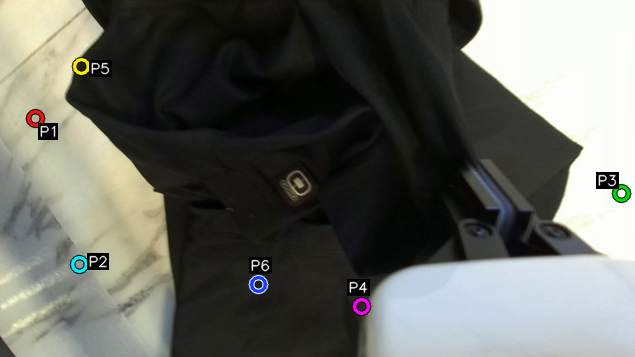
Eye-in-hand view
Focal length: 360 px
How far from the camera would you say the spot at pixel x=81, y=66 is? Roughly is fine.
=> The spot at pixel x=81, y=66 sits about 18 cm away.
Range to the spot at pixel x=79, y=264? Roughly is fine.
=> Roughly 32 cm.
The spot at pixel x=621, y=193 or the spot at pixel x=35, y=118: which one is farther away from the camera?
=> The spot at pixel x=35, y=118, I'd say.
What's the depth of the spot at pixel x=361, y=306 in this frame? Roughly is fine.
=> It's about 9 cm away.
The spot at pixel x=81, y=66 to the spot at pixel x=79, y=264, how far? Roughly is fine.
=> Looks like 21 cm.
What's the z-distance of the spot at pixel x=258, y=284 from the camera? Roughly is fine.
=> It's roughly 27 cm from the lens.
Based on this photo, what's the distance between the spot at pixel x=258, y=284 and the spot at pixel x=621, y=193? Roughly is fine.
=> Best guess: 24 cm.
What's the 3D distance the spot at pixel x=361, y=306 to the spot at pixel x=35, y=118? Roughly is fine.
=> Roughly 31 cm in a straight line.
